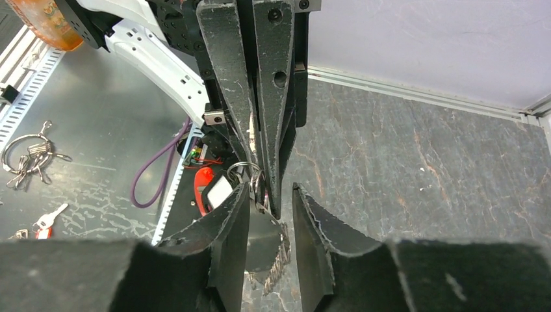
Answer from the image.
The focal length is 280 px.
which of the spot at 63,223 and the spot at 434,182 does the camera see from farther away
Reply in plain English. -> Of the spot at 63,223 and the spot at 434,182, the camera is farther from the spot at 434,182.
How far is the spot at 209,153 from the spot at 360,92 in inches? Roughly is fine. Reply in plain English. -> The distance from the spot at 209,153 to the spot at 360,92 is 15 in.
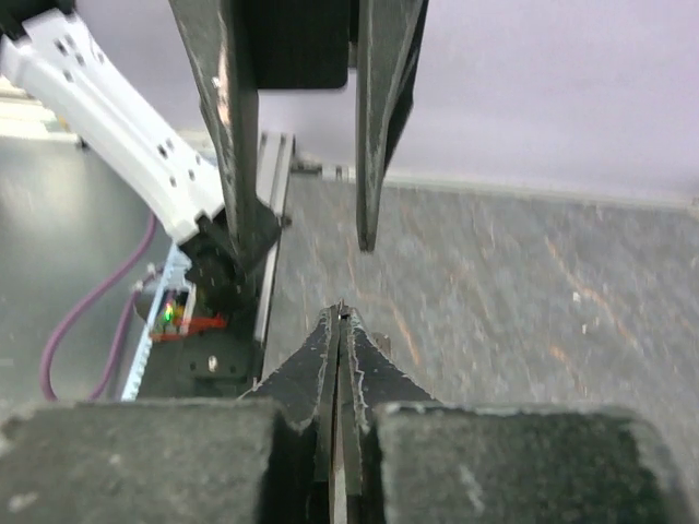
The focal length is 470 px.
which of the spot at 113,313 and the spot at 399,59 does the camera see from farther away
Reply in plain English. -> Of the spot at 113,313 and the spot at 399,59, the camera is farther from the spot at 113,313.
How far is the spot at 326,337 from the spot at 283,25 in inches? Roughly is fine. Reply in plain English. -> The distance from the spot at 326,337 to the spot at 283,25 is 5 in.
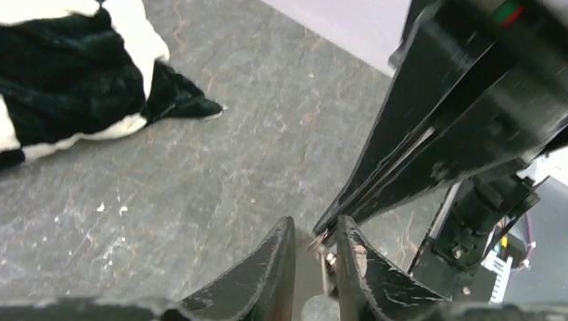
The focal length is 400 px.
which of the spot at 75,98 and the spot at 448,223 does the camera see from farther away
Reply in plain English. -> Of the spot at 75,98 and the spot at 448,223, the camera is farther from the spot at 448,223.
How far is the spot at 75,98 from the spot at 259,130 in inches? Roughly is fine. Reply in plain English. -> The distance from the spot at 75,98 to the spot at 259,130 is 10 in.
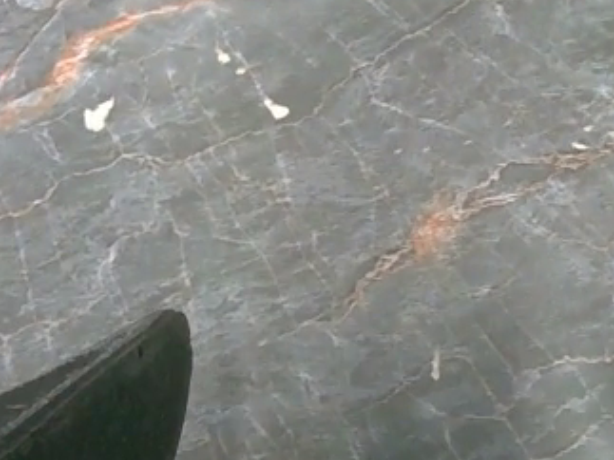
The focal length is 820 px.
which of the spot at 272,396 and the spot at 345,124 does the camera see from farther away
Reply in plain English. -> Of the spot at 272,396 and the spot at 345,124, the camera is farther from the spot at 345,124.
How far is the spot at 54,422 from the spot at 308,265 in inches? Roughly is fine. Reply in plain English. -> The distance from the spot at 54,422 to the spot at 308,265 is 4 in.
